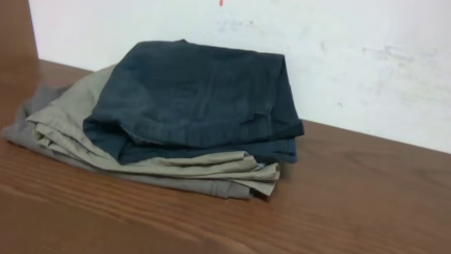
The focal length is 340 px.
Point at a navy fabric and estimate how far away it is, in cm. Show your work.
Location: (196, 99)
Edges: (98, 102), (292, 101)
Apparent size = √((292 - 98)² + (102 - 101)²) = 194 px
Physical size ≈ 24.4 cm
Distance from the camera = focal length · physical size / apparent size = 340 · 24.4 / 194 = 42.8 cm
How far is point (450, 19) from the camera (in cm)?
49.2
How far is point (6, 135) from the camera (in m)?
0.389
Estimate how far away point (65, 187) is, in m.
0.357
